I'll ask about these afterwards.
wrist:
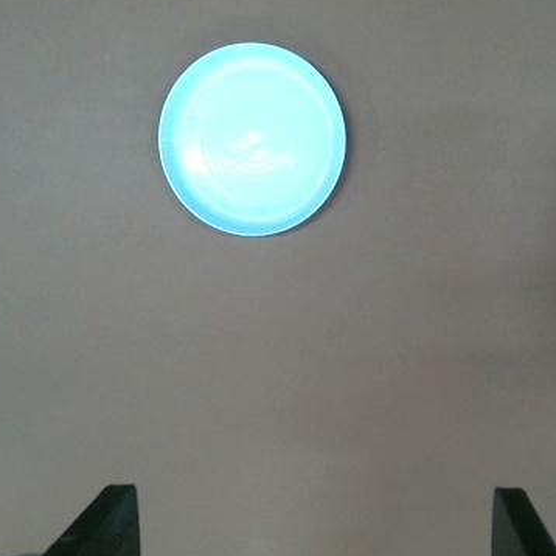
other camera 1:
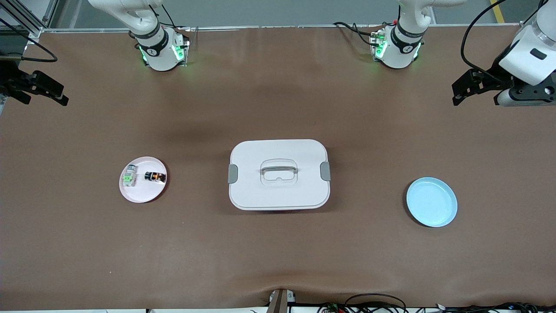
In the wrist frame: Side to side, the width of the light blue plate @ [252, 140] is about 186 mm.
